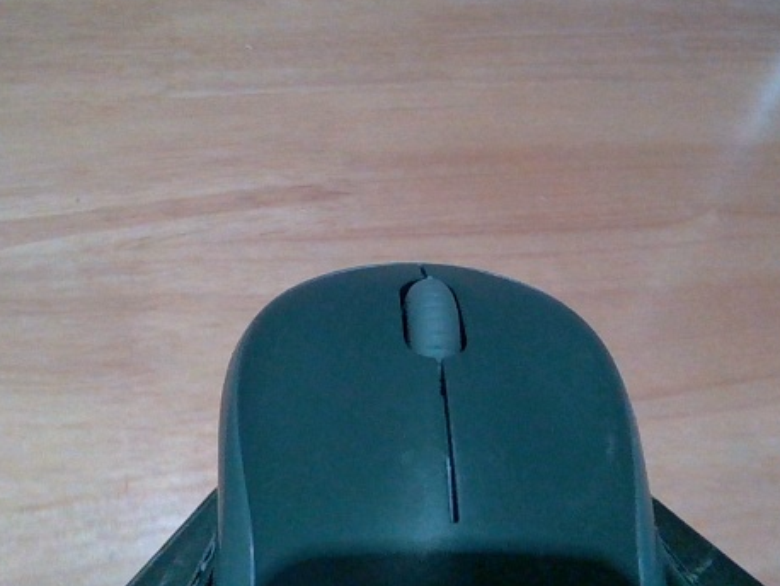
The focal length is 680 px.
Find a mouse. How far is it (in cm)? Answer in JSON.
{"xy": [440, 576], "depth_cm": 7.2}
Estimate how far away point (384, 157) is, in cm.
24.2
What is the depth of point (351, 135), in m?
0.248
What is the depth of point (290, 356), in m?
0.091
